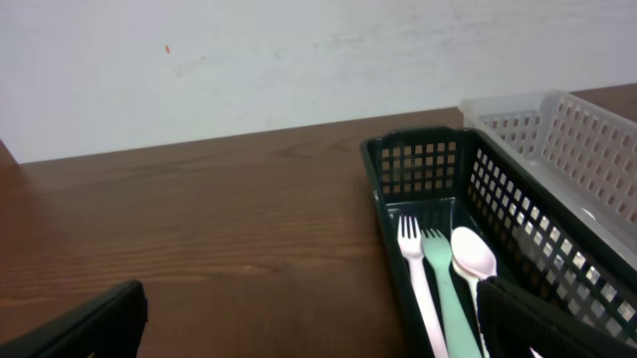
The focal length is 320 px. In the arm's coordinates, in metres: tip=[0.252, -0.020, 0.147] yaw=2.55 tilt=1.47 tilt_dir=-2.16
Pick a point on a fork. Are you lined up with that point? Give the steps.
Fork: pixel (410, 238)
Where the gripper would land if lowered vertically: below the picture
Error right in the picture ≈ 0.076 m
Error up in the picture ≈ 0.180 m
Picture right, in the arm's axes = (cos(yaw), sin(yaw)) = (cos(2.55), sin(2.55)) = (-0.830, 0.558)
Picture up, in the arm's axes = (-sin(yaw), cos(yaw)) = (-0.558, -0.830)
Move = error right · picture right + error up · picture up = 0.076 · (-0.830, 0.558) + 0.180 · (-0.558, -0.830) = (-0.164, -0.107) m
Target = tip + move = (0.252, -0.020) + (-0.164, -0.107) = (0.088, -0.127) m
Distance to move = √((-0.164)² + (-0.107)²) = 0.196 m
Lined up (within 0.02 m)? 0.196 ≥ 0.02, so no
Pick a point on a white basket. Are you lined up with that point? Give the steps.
White basket: pixel (569, 139)
Where the gripper would land if lowered vertically: below the picture
Error right in the picture ≈ 0.278 m
Error up in the picture ≈ 0.273 m
Picture right, in the arm's axes = (cos(yaw), sin(yaw)) = (cos(2.55), sin(2.55)) = (-0.830, 0.558)
Picture up, in the arm's axes = (-sin(yaw), cos(yaw)) = (-0.558, -0.830)
Move = error right · picture right + error up · picture up = 0.278 · (-0.830, 0.558) + 0.273 · (-0.558, -0.830) = (-0.383, -0.071) m
Target = tip + move = (0.252, -0.020) + (-0.383, -0.071) = (-0.131, -0.091) m
Distance to move = √((-0.383)² + (-0.071)²) = 0.390 m
Lined up (within 0.02 m)? 0.390 ≥ 0.02, so no
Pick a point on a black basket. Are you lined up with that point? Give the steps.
Black basket: pixel (448, 179)
Where the gripper would land if lowered vertically: below the picture
Error right in the picture ≈ 0.133 m
Error up in the picture ≈ 0.246 m
Picture right, in the arm's axes = (cos(yaw), sin(yaw)) = (cos(2.55), sin(2.55)) = (-0.830, 0.558)
Picture up, in the arm's axes = (-sin(yaw), cos(yaw)) = (-0.558, -0.830)
Move = error right · picture right + error up · picture up = 0.133 · (-0.830, 0.558) + 0.246 · (-0.558, -0.830) = (-0.248, -0.130) m
Target = tip + move = (0.252, -0.020) + (-0.248, -0.130) = (0.004, -0.150) m
Distance to move = √((-0.248)² + (-0.130)²) = 0.280 m
Lined up (within 0.02 m)? 0.280 ≥ 0.02, so no
